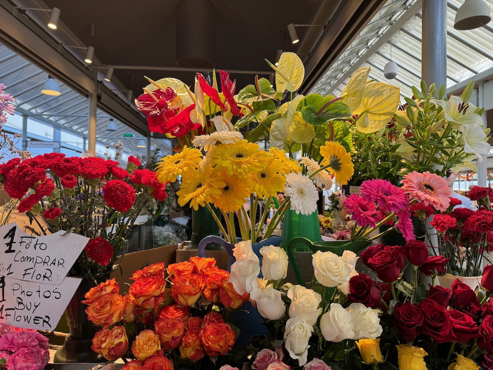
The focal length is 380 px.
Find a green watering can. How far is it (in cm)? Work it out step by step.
Pixel: (323, 248)
Edge pixels: (288, 256), (370, 241)
Apparent size = √((370 - 288)² + (256 - 241)²) = 83 px
Physical size ≈ 15.3 cm
Distance from the camera = focal length · physical size / apparent size = 380 · 15.3 / 83 = 70.0 cm
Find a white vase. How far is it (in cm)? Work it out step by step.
Pixel: (463, 279)
Edge pixels: (438, 280), (480, 281)
Apparent size = √((480 - 438)² + (281 - 280)²) = 42 px
Physical size ≈ 9.1 cm
Distance from the camera = focal length · physical size / apparent size = 380 · 9.1 / 42 = 82.3 cm
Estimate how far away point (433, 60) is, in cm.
128.3
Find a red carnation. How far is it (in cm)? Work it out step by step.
Pixel: (119, 195)
Edge pixels: (106, 184), (131, 206)
Apparent size = √((131 - 106)² + (206 - 184)²) = 33 px
Physical size ≈ 6.5 cm
Distance from the camera = focal length · physical size / apparent size = 380 · 6.5 / 33 = 74.8 cm
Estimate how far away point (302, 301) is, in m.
0.577
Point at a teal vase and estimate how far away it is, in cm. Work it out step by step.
Pixel: (300, 229)
Edge pixels: (281, 231), (319, 226)
Apparent size = √((319 - 281)² + (231 - 226)²) = 38 px
Physical size ≈ 8.7 cm
Distance from the camera = focal length · physical size / apparent size = 380 · 8.7 / 38 = 87.0 cm
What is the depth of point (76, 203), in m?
0.824
